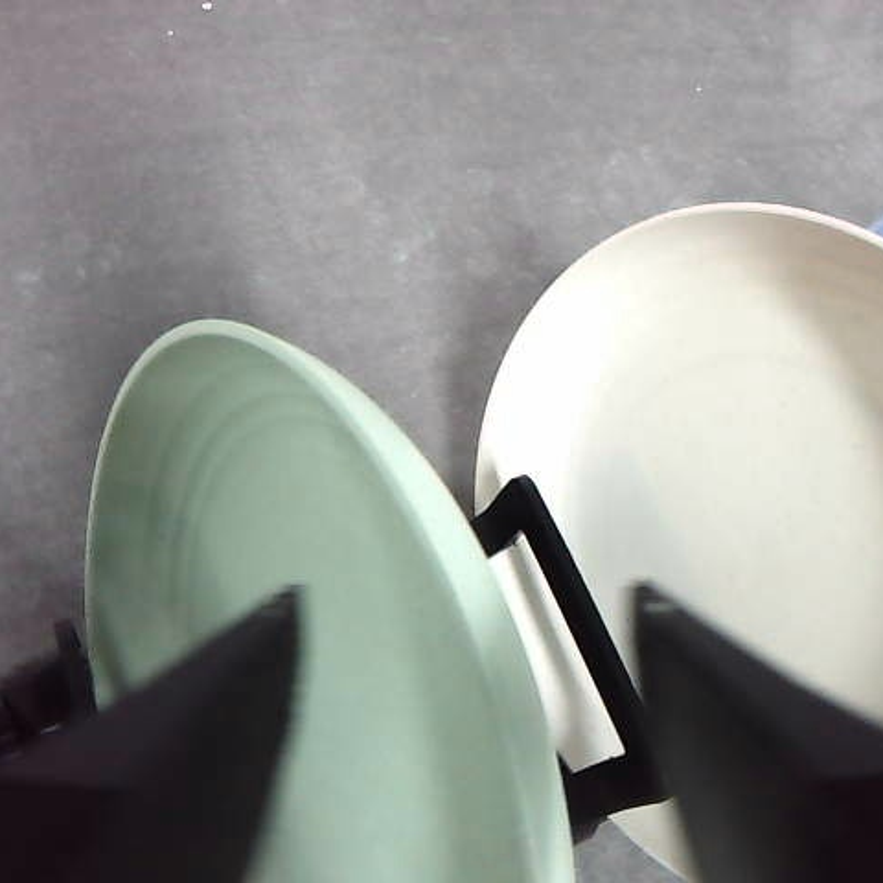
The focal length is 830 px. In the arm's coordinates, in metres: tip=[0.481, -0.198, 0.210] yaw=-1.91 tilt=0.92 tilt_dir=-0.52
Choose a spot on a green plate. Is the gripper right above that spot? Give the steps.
Green plate: pixel (326, 628)
Where the gripper would land: (448, 638)
Offset right in the picture ≈ -0.018 m
Offset up in the picture ≈ 0.019 m
Picture right, in the arm's axes = (cos(yaw), sin(yaw)) = (cos(-1.91), sin(-1.91)) = (-0.333, -0.943)
Picture up, in the arm's axes = (-sin(yaw), cos(yaw)) = (0.943, -0.333)
Move = offset right · picture right + offset up · picture up = -0.018 · (-0.333, -0.943) + 0.019 · (0.943, -0.333) = (0.024, 0.011) m
New position = tip + move = (0.481, -0.198) + (0.024, 0.011) = (0.505, -0.187) m
Distance to move = √(0.024² + 0.011²) = 0.026 m
Lined up (within 0.02 m)? 0.026 ≥ 0.02, so no
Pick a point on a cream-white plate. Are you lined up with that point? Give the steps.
Cream-white plate: pixel (766, 534)
Where the gripper would land: (448, 638)
Offset right in the picture ≈ 0.109 m
Offset up in the picture ≈ 0.060 m
Picture right, in the arm's axes = (cos(yaw), sin(yaw)) = (cos(-1.91), sin(-1.91)) = (-0.333, -0.943)
Picture up, in the arm's axes = (-sin(yaw), cos(yaw)) = (0.943, -0.333)
Move = offset right · picture right + offset up · picture up = 0.109 · (-0.333, -0.943) + 0.060 · (0.943, -0.333) = (0.020, -0.123) m
New position = tip + move = (0.481, -0.198) + (0.020, -0.123) = (0.501, -0.321) m
Distance to move = √(0.020² + (-0.123)²) = 0.125 m
Lined up (within 0.02 m)? 0.125 ≥ 0.02, so no
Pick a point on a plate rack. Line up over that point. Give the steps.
Plate rack: pixel (587, 622)
Where the gripper would land: (448, 638)
Offset right in the picture ≈ 0.067 m
Offset up in the picture ≈ 0.044 m
Picture right, in the arm's axes = (cos(yaw), sin(yaw)) = (cos(-1.91), sin(-1.91)) = (-0.333, -0.943)
Picture up, in the arm's axes = (-sin(yaw), cos(yaw)) = (0.943, -0.333)
Move = offset right · picture right + offset up · picture up = 0.067 · (-0.333, -0.943) + 0.044 · (0.943, -0.333) = (0.019, -0.078) m
New position = tip + move = (0.481, -0.198) + (0.019, -0.078) = (0.500, -0.276) m
Distance to move = √(0.019² + (-0.078)²) = 0.080 m
Lined up before moving (within 0.02 m)? 0.080 ≥ 0.02, so no
